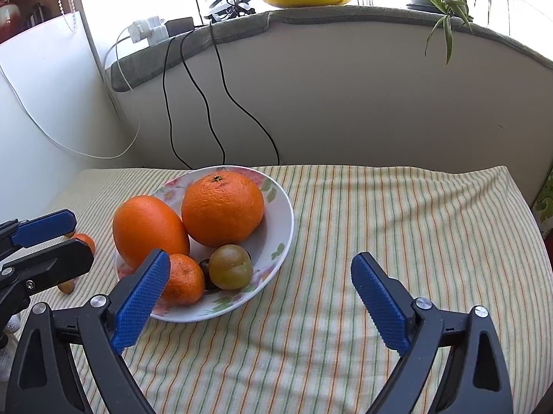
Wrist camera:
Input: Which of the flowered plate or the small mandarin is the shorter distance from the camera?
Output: small mandarin
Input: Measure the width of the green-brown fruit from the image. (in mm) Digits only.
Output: 31
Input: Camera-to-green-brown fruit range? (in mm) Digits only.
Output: 150
